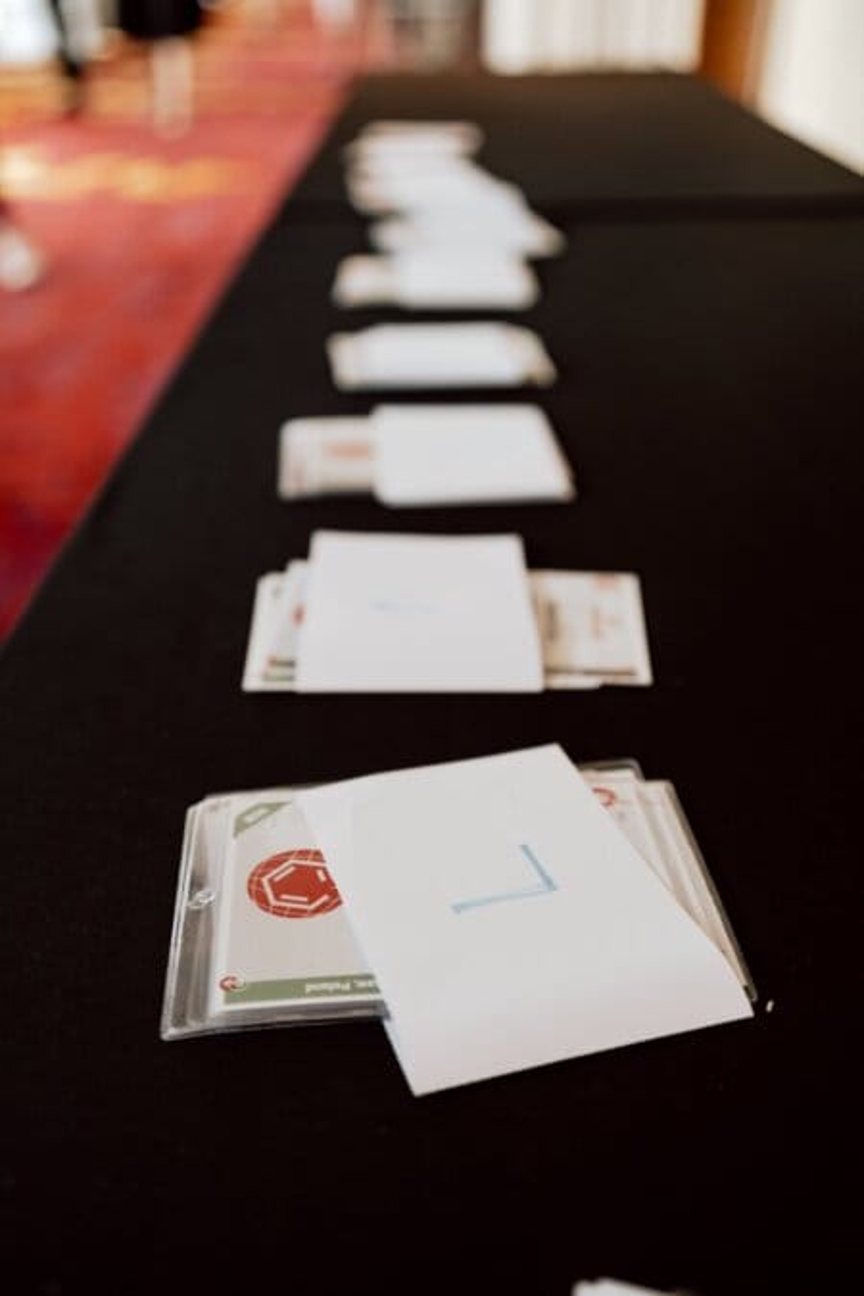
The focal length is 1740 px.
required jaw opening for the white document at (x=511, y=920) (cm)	11.7
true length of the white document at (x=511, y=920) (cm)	16.5
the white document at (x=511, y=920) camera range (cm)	58.0
